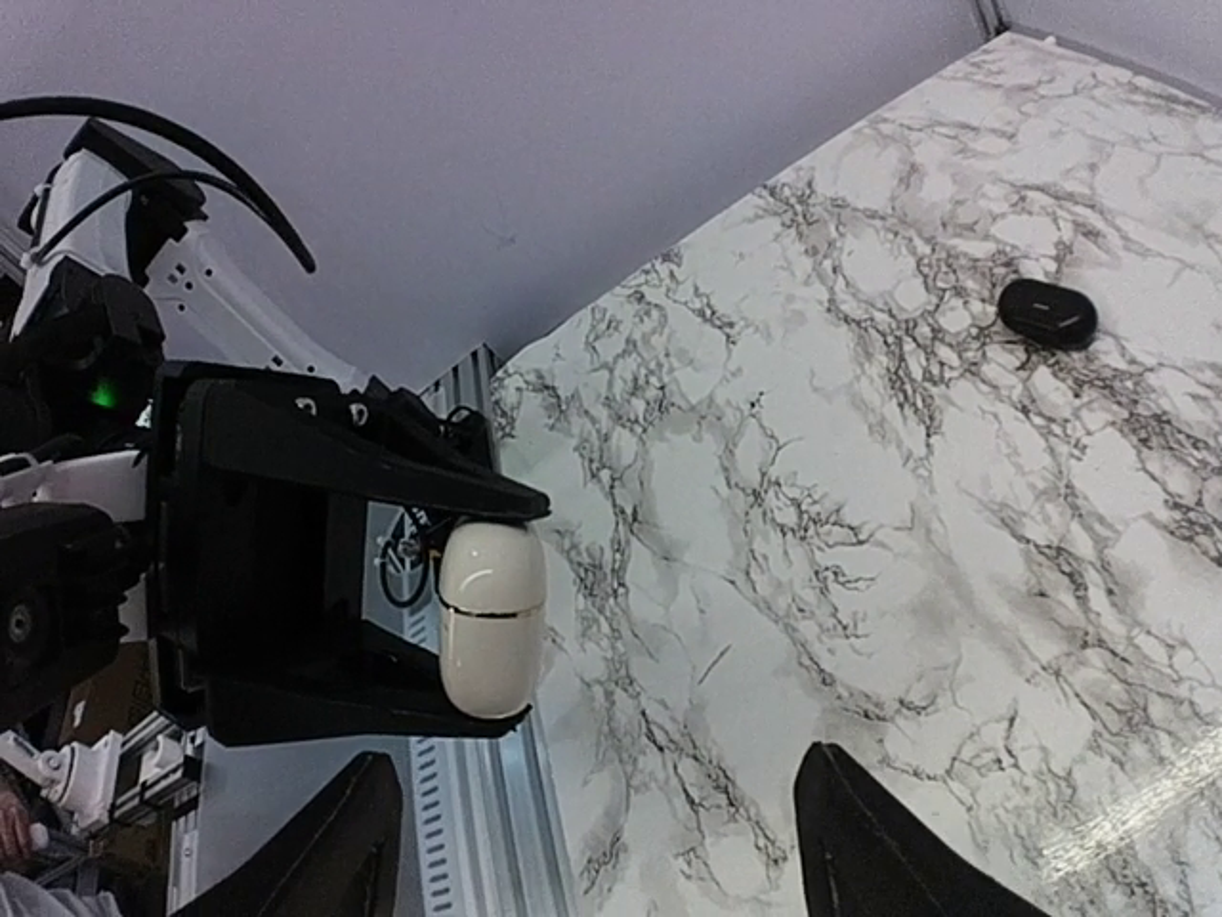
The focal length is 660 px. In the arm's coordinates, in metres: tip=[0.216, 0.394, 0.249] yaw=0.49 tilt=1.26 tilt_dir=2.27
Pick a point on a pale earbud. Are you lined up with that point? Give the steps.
Pale earbud: at (493, 577)
Where the gripper would land if it went straight down: (878, 865)
Error right in the image ≈ -0.021 m
Error up in the image ≈ 0.044 m
Image right, in the arm's axes = (cos(yaw), sin(yaw)) = (cos(0.49), sin(0.49)) = (0.882, 0.471)
Image up, in the arm's axes = (-sin(yaw), cos(yaw)) = (-0.471, 0.882)
Move = error right × image right + error up × image up = -0.021 × (0.882, 0.471) + 0.044 × (-0.471, 0.882) = (-0.039, 0.029) m
Goal = tip + move = (0.216, 0.394) + (-0.039, 0.029) = (0.177, 0.423) m
Length of the move = √((-0.039)² + 0.029²) = 0.049 m
Lined up (within 0.02 m)? 0.049 ≥ 0.02, so no
